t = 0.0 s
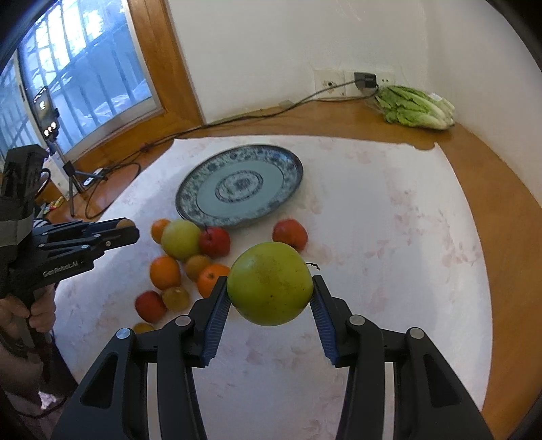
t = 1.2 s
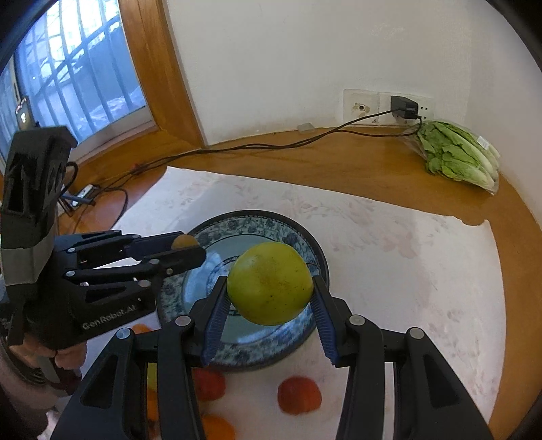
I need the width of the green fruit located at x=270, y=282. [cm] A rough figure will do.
4 centimeters

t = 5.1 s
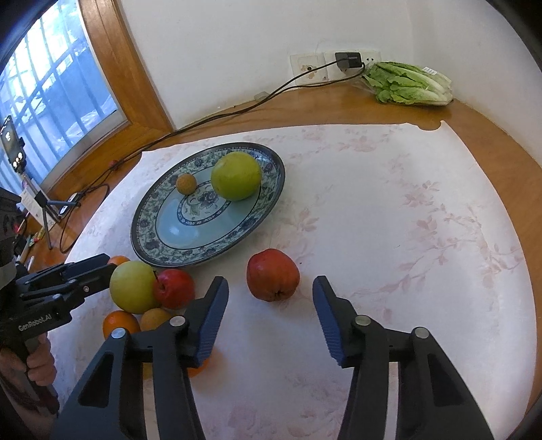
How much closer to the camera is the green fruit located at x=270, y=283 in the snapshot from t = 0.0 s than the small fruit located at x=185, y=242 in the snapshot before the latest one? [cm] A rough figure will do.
7 centimeters

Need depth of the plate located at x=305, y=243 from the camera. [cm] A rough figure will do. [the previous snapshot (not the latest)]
21 centimeters

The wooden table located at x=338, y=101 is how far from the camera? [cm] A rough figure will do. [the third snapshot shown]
34 centimeters

